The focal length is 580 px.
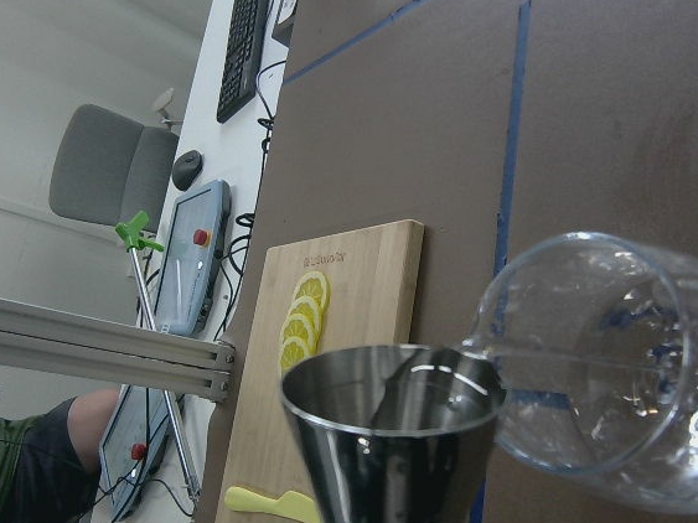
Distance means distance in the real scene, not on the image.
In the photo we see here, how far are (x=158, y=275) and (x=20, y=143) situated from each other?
1599 millimetres

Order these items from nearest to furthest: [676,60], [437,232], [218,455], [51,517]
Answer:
[676,60] → [437,232] → [218,455] → [51,517]

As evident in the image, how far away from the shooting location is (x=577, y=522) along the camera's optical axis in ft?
1.08

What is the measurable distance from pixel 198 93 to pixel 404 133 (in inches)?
40.59

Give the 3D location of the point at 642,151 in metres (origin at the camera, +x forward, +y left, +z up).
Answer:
(0.364, -0.184, 0.069)

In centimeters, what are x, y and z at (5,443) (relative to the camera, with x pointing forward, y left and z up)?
(143.9, 87.1, -46.1)

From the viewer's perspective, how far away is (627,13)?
0.40 meters

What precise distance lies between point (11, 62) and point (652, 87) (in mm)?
2705

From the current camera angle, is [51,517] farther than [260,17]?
Yes

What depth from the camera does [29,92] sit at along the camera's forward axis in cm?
244.9

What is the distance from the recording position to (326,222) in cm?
62.7

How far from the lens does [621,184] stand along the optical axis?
36.9 centimetres

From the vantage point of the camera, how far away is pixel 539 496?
352 millimetres

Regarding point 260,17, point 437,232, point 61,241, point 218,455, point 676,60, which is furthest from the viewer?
point 61,241

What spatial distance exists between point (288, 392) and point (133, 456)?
0.95m

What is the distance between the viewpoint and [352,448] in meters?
0.16

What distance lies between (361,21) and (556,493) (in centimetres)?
55.4

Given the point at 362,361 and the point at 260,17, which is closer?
the point at 362,361

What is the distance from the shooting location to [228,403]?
0.67 m

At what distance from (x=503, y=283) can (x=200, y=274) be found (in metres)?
0.93

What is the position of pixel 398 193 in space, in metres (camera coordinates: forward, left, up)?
(0.542, -0.046, 0.063)

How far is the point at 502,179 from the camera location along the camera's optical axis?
1.470ft

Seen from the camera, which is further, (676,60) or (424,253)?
(424,253)
